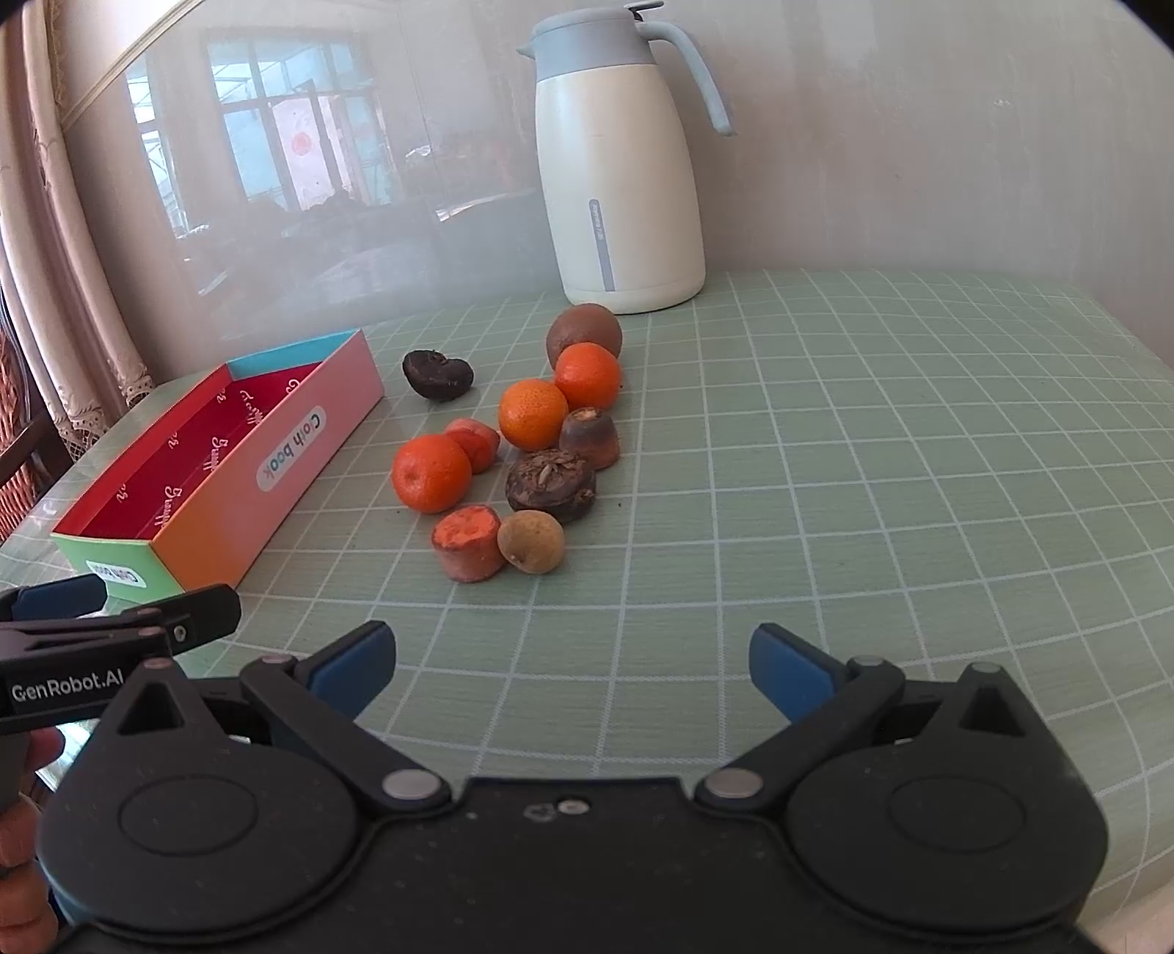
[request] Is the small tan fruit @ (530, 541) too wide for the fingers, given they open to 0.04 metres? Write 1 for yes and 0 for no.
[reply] 0
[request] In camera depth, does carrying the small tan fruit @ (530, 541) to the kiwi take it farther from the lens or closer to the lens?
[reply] Farther
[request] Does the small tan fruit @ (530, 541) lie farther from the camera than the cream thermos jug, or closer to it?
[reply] Closer
